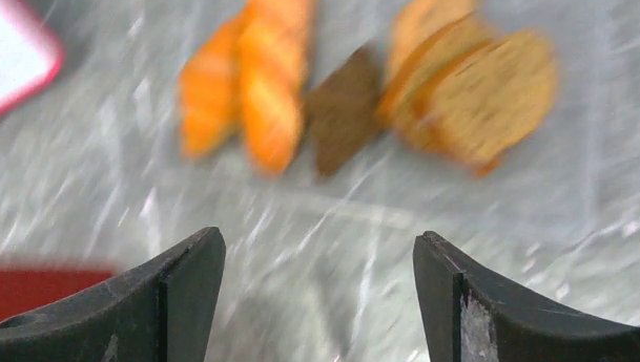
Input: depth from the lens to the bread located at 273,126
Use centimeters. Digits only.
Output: 37.8
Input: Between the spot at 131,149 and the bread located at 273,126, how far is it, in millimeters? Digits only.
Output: 163
